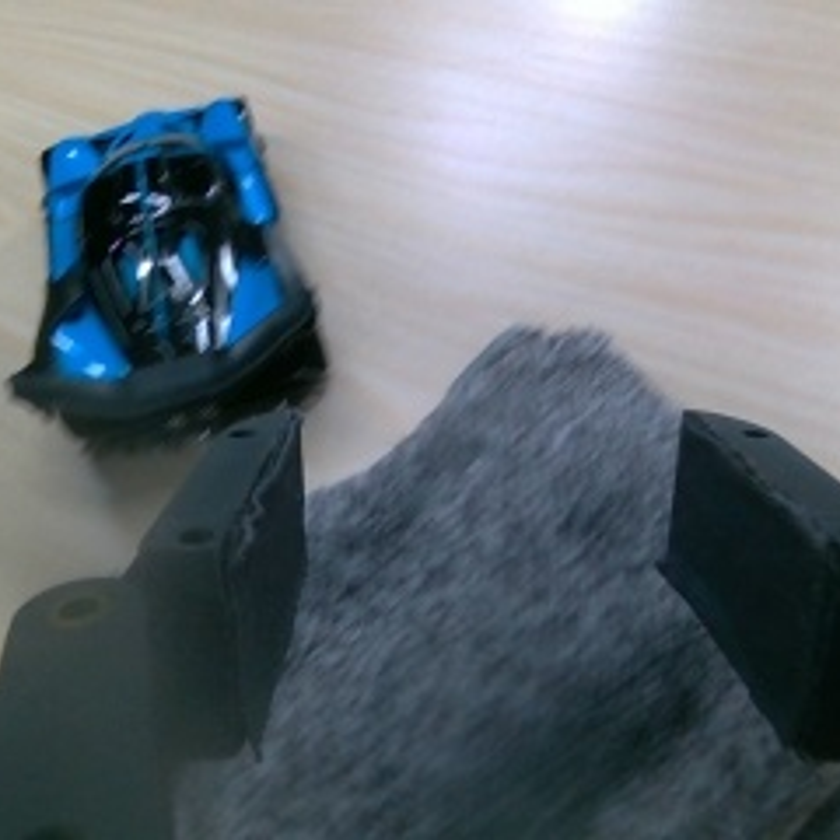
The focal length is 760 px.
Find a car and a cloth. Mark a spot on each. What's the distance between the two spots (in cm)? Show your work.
Car: pixel (162, 264), depth ≈ 18.3 cm
Cloth: pixel (505, 645), depth ≈ 14.3 cm
Difference across the image ≈ 11.2 cm
Depth difference = 18.3 - 14.3 = 4.0 cm
Straight-line distance = √(difference across the image² + depth difference²) = √(11.2² + 4.0²) = 11.9 cm
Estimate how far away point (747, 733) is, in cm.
11.4
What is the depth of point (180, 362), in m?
0.163
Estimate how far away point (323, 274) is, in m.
0.221
